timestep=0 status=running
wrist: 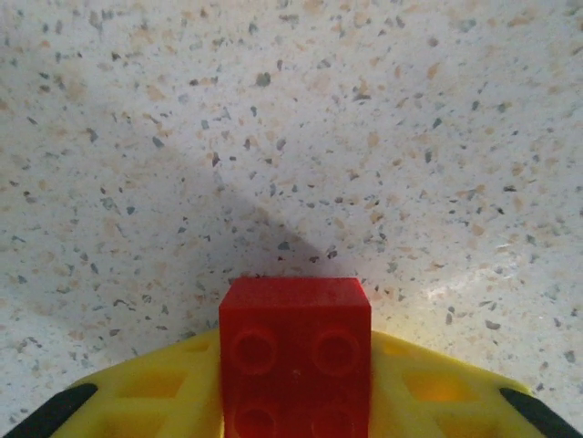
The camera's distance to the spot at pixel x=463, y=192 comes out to 0.089 meters.
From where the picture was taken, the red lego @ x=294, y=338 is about 0.074 meters away.
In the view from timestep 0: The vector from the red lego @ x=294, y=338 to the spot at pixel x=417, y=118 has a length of 0.059 meters.
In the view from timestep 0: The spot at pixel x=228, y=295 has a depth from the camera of 0.081 meters.
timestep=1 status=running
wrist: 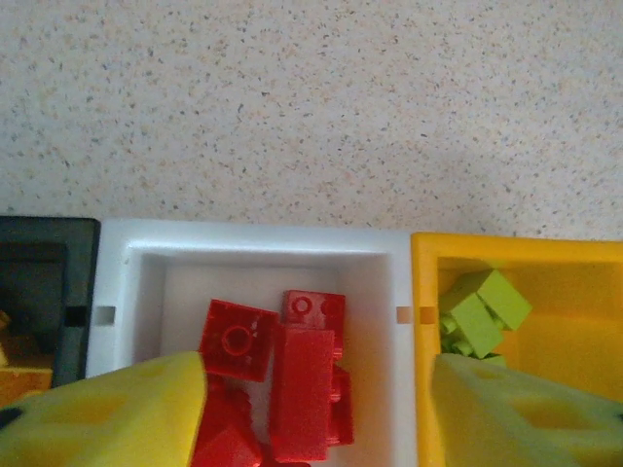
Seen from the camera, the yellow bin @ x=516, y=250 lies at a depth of 0.169 meters.
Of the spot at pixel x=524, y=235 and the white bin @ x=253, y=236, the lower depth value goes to the white bin @ x=253, y=236.
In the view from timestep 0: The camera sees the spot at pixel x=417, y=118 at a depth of 0.087 meters.
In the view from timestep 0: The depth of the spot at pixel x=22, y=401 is 0.101 meters.
